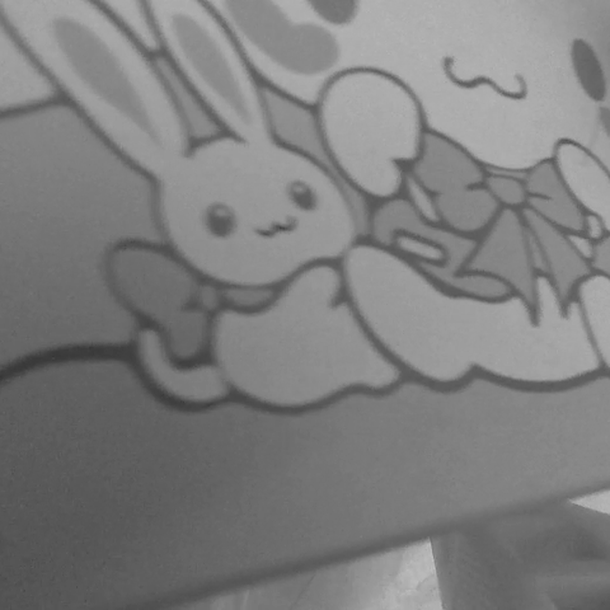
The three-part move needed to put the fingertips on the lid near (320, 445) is 0.2 centimeters to the left, 5.1 centimeters up and 4.4 centimeters back.
